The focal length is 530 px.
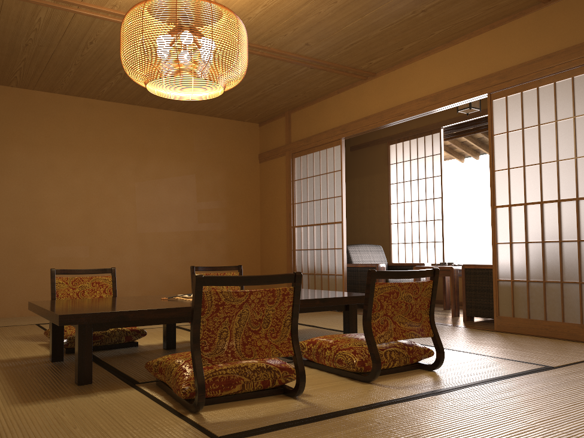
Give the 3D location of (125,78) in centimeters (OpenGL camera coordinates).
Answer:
(-175, 147, -557)

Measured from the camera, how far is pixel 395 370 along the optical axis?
9.00ft

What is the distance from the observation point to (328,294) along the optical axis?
355cm

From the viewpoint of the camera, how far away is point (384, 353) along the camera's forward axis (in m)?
2.69

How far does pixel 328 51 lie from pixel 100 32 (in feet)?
6.56

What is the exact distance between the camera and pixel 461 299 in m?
6.58

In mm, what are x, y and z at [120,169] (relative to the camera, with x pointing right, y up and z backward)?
(-2066, 601, -6385)

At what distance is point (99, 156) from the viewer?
6.26 metres

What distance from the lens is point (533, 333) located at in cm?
401

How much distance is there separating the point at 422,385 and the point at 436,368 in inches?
12.0

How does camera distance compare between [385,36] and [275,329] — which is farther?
[385,36]

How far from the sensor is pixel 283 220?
22.7 feet

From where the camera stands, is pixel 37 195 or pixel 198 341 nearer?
pixel 198 341

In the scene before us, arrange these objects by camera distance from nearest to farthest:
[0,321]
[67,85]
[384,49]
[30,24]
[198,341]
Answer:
1. [198,341]
2. [30,24]
3. [384,49]
4. [0,321]
5. [67,85]

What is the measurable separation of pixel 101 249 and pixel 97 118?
60.7 inches

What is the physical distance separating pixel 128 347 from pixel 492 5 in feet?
12.0

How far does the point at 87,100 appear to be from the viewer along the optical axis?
20.4ft

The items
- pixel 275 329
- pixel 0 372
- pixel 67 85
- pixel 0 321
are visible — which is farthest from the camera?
pixel 67 85

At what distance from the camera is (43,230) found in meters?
5.86

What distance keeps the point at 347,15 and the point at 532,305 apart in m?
3.87

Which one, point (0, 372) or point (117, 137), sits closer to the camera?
point (0, 372)

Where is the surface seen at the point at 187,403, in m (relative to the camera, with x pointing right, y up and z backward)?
(-0.42, -0.74, -2.11)

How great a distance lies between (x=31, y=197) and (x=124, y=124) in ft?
4.56
